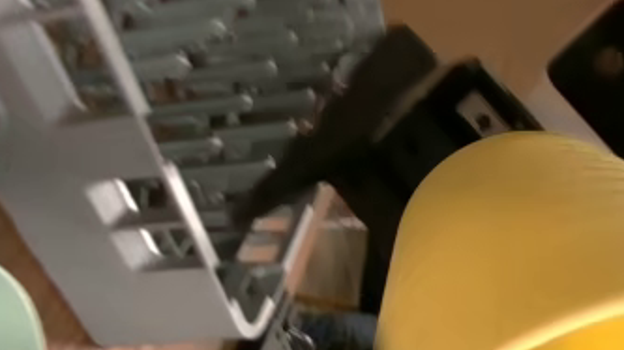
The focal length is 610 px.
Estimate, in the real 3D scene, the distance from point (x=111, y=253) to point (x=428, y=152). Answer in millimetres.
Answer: I get 206 millimetres.
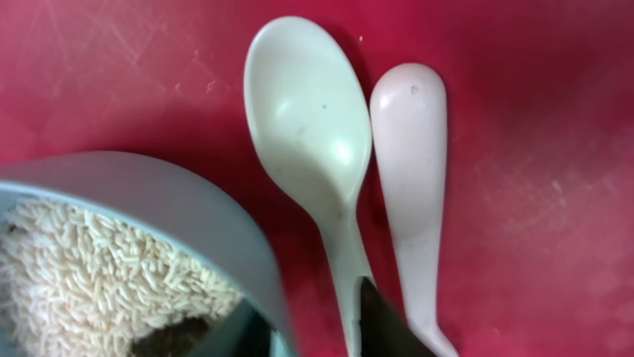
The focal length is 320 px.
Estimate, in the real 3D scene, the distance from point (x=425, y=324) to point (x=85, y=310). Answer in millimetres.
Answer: I get 123 millimetres.
